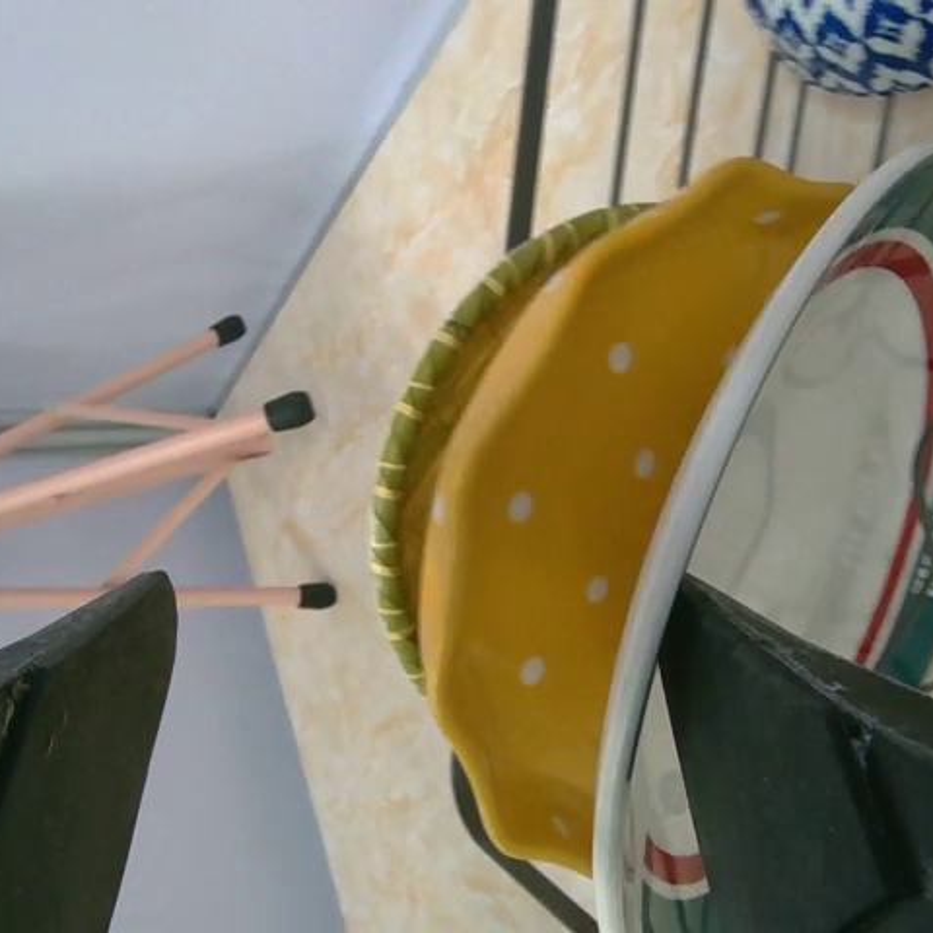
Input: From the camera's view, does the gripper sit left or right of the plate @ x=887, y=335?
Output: Left.
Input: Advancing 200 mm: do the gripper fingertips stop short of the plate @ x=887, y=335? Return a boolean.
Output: False
